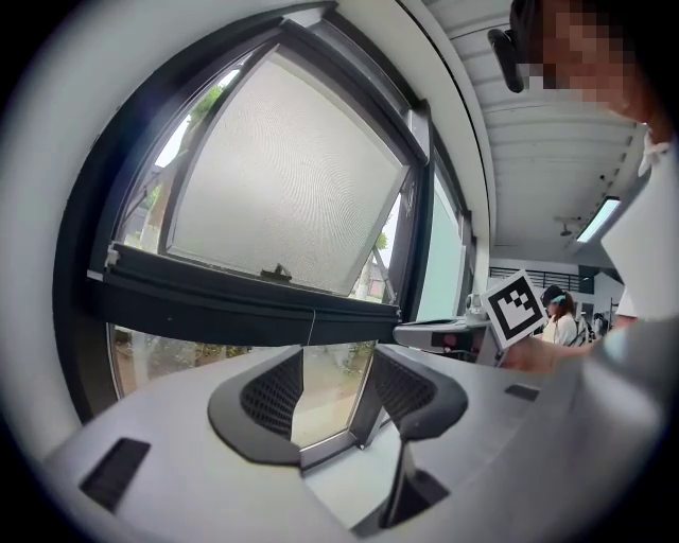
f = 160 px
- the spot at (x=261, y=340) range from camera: 28 cm
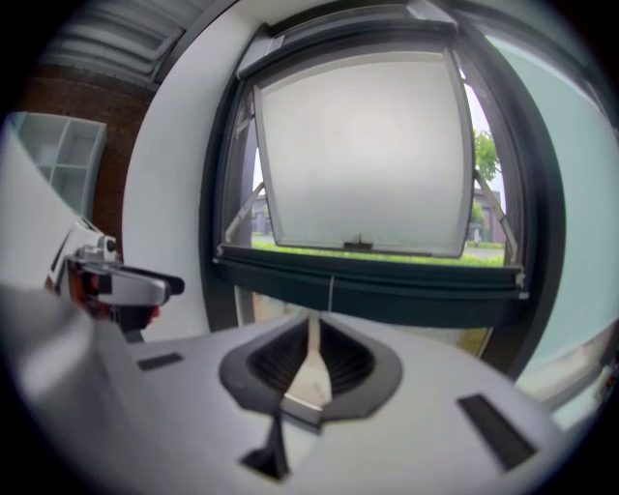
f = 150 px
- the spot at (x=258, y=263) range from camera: 37 cm
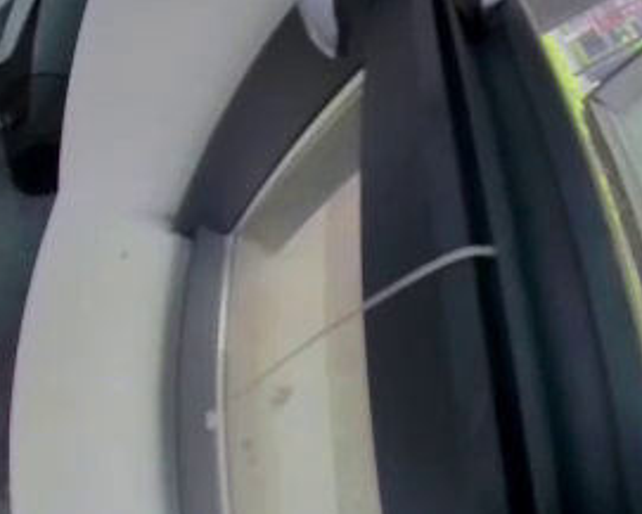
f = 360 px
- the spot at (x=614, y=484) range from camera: 6 cm
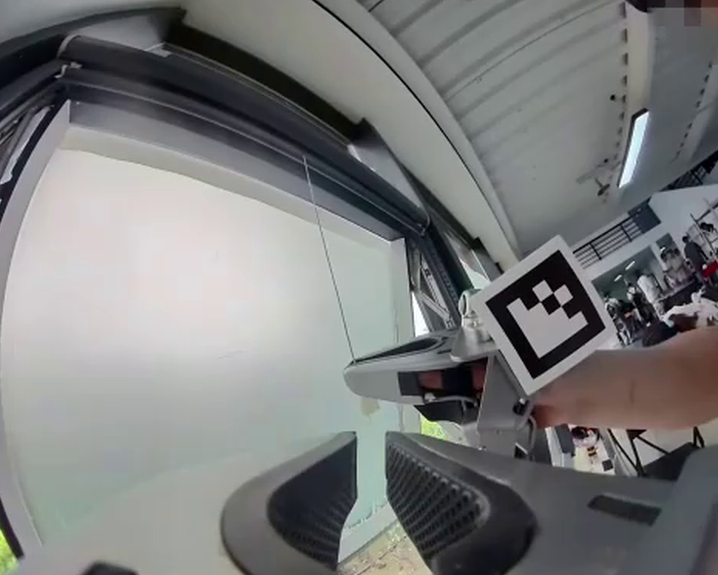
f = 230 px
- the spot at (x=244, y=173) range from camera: 39 cm
